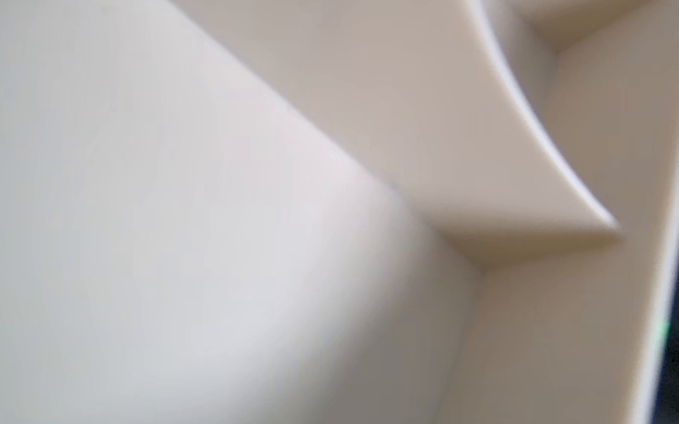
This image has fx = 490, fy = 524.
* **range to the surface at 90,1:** 2 inches
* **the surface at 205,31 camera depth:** 3 inches
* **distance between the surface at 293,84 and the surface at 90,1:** 1 inch
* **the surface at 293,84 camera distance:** 3 inches
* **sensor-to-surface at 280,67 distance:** 3 inches
